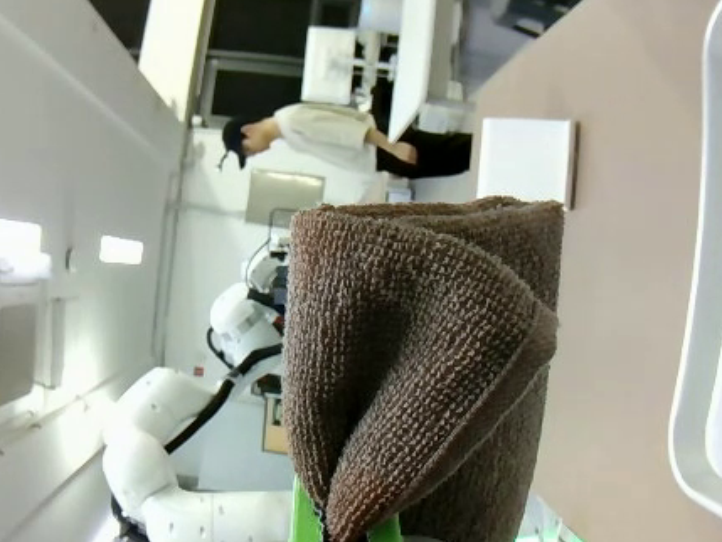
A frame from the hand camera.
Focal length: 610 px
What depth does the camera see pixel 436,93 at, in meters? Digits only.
1.83

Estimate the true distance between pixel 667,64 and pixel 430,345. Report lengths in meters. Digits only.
0.51

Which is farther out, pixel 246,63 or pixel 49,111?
pixel 246,63

